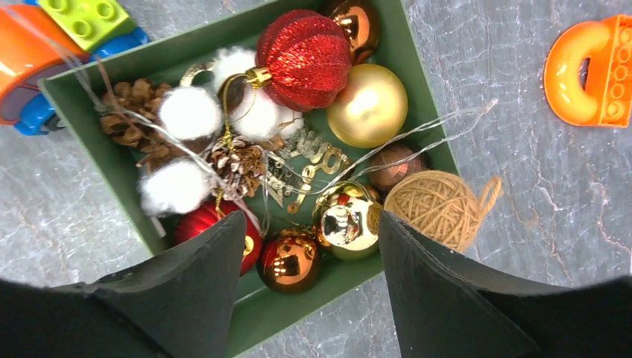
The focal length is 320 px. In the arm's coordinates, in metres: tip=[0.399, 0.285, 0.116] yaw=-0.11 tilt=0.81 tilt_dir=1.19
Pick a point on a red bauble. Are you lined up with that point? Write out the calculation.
Red bauble: at (303, 56)
Spot straight below the gripper: (277, 188)
Error right in the picture ≈ 0.003 m
Error up in the picture ≈ 0.079 m
Picture right, in the arm's axes = (cos(yaw), sin(yaw)) = (cos(-0.11), sin(-0.11)) = (0.994, -0.110)
Picture up, in the arm's axes = (-sin(yaw), cos(yaw)) = (0.110, 0.994)
Move = error right · picture right + error up · picture up = 0.003 · (0.994, -0.110) + 0.079 · (0.110, 0.994) = (0.012, 0.078) m
Target = tip + move = (0.399, 0.285) + (0.012, 0.078) = (0.411, 0.363) m
Distance to move = √(0.012² + 0.078²) = 0.079 m
Lined up (within 0.02 m)? 0.079 ≥ 0.02, so no
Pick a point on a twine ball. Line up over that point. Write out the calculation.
Twine ball: at (433, 201)
Spot straight below the gripper: (277, 188)
Error right in the picture ≈ 0.074 m
Error up in the picture ≈ 0.002 m
Picture right, in the arm's axes = (cos(yaw), sin(yaw)) = (cos(-0.11), sin(-0.11)) = (0.994, -0.110)
Picture up, in the arm's axes = (-sin(yaw), cos(yaw)) = (0.110, 0.994)
Move = error right · picture right + error up · picture up = 0.074 · (0.994, -0.110) + 0.002 · (0.110, 0.994) = (0.074, -0.006) m
Target = tip + move = (0.399, 0.285) + (0.074, -0.006) = (0.473, 0.279) m
Distance to move = √(0.074² + (-0.006)²) = 0.074 m
Lined up before moving (within 0.02 m)? 0.074 ≥ 0.02, so no
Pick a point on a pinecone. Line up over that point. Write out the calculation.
Pinecone: at (238, 165)
Spot straight below the gripper: (277, 188)
Error right in the picture ≈ -0.030 m
Error up in the picture ≈ 0.021 m
Picture right, in the arm's axes = (cos(yaw), sin(yaw)) = (cos(-0.11), sin(-0.11)) = (0.994, -0.110)
Picture up, in the arm's axes = (-sin(yaw), cos(yaw)) = (0.110, 0.994)
Move = error right · picture right + error up · picture up = -0.030 · (0.994, -0.110) + 0.021 · (0.110, 0.994) = (-0.028, 0.024) m
Target = tip + move = (0.399, 0.285) + (-0.028, 0.024) = (0.371, 0.309) m
Distance to move = √((-0.028)² + 0.024²) = 0.037 m
Lined up before moving (within 0.02 m)? 0.037 ≥ 0.02, so no
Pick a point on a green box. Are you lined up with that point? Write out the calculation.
Green box: at (266, 312)
Spot straight below the gripper: (277, 188)
Error right in the picture ≈ -0.014 m
Error up in the picture ≈ -0.084 m
Picture right, in the arm's axes = (cos(yaw), sin(yaw)) = (cos(-0.11), sin(-0.11)) = (0.994, -0.110)
Picture up, in the arm's axes = (-sin(yaw), cos(yaw)) = (0.110, 0.994)
Move = error right · picture right + error up · picture up = -0.014 · (0.994, -0.110) + (-0.084) · (0.110, 0.994) = (-0.023, -0.082) m
Target = tip + move = (0.399, 0.285) + (-0.023, -0.082) = (0.376, 0.203) m
Distance to move = √((-0.023)² + (-0.082)²) = 0.085 m
Lined up (within 0.02 m)? 0.085 ≥ 0.02, so no
